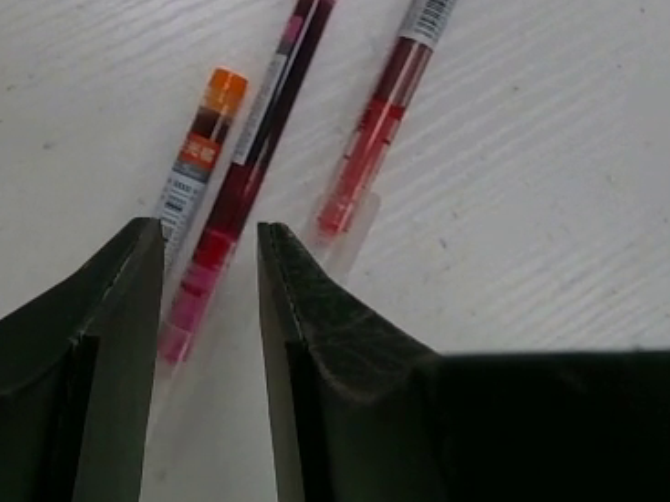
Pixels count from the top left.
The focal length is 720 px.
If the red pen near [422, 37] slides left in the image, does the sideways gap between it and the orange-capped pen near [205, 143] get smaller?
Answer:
yes
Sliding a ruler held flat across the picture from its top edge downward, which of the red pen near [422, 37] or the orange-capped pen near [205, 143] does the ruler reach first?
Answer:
the red pen
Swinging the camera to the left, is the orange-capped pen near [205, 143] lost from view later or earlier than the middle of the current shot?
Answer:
later
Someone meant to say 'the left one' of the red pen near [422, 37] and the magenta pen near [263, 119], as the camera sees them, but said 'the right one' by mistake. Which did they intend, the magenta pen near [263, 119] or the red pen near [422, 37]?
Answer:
the magenta pen
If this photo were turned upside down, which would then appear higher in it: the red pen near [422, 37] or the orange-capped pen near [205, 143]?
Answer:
the orange-capped pen
